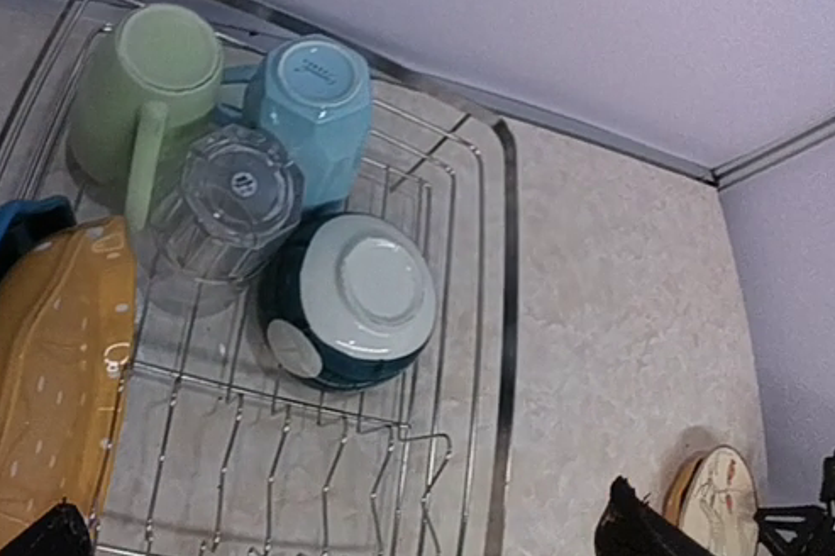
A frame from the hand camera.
Input: Splitting the photo down the middle, which half would be safe to throw away if the light green mug near [151, 80] is needed, left or right?
Output: Right
Input: After a quarter turn to the left, which edge would the orange-yellow dotted plate near [34, 414] be closer to, the top or bottom?
Output: Bottom
Input: Would shifting the gripper to the left, as the camera sees it, shrink its sideways misalignment with the light green mug near [151, 80]?
Output: Yes
